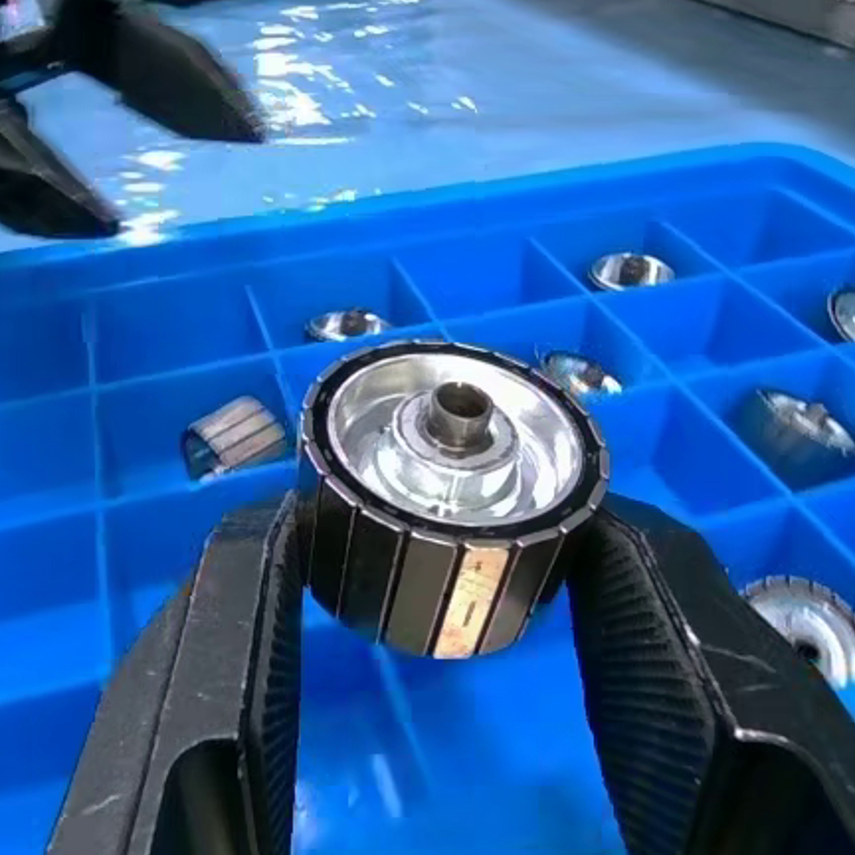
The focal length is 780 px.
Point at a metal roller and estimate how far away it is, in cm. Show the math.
Position in the image: (452, 468)
Edge pixels: (301, 499), (600, 499)
Size in pixels = 600 - 301 = 299 px
Actual size ≈ 3.4 cm
Distance from the camera = focal length * actual size / size in pixels = 780 * 3.4 / 299 = 8.9 cm
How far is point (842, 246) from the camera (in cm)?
28.4
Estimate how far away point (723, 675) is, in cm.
6.3
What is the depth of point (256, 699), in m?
0.064
